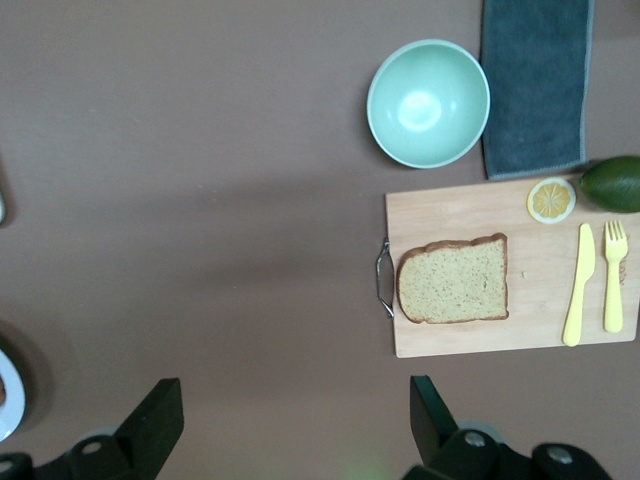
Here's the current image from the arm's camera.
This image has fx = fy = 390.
> Fingertips: closer than 0.2 m to the slice at (452, 280)?
No.
> In the wrist cam, what up/down offset separates the end effector's pointing axis from the wooden cutting board at (470, 212)? [metres]
0.058 up
> Could you tell me how far to the left or right the wooden cutting board at (470, 212) is from the fingers? [metres]
0.204 to the right
> how much further forward from the jaw tips to the wooden cutting board at (470, 212)
[metres]
0.339
